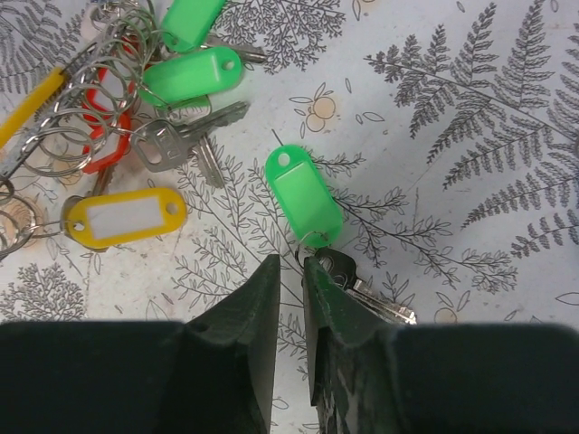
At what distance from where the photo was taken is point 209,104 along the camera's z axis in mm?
167

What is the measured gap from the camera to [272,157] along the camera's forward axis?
160 mm

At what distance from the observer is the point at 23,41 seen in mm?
187

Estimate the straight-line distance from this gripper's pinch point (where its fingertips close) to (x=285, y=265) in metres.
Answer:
0.013

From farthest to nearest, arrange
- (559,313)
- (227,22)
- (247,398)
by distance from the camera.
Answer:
(227,22)
(559,313)
(247,398)

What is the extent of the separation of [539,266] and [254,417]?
129mm

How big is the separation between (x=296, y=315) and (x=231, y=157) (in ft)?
0.258

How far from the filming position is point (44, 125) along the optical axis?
116 mm

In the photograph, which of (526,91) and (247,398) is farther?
(526,91)

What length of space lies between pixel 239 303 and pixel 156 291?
0.321ft

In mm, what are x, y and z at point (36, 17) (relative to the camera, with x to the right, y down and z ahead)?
(-135, -107, 185)

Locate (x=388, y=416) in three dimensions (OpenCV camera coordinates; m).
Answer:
(0.009, 0.019, 0.033)

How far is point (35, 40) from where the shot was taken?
0.185 metres

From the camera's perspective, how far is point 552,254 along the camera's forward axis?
0.461 feet

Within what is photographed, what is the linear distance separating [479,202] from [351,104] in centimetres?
6.8

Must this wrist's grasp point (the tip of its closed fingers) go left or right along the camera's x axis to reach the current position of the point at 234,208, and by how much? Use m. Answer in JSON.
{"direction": "left", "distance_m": 0.026}

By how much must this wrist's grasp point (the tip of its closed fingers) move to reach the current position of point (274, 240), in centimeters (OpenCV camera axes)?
(-0.8, -1.0, 1.3)

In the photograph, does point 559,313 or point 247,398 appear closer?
point 247,398

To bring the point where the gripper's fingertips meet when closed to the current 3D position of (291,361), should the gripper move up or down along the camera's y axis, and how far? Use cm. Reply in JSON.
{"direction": "down", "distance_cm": 4.6}

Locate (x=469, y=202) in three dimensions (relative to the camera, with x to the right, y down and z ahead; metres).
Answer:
(0.074, -0.008, 0.146)

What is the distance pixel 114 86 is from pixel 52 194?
0.272 feet

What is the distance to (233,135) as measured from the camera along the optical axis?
16.5 centimetres

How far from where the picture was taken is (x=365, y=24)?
153 millimetres

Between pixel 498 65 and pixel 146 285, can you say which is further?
pixel 146 285

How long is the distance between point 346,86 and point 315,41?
0.083 feet

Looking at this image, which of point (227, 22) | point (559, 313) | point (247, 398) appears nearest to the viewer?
point (247, 398)

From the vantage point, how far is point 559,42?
0.138 metres
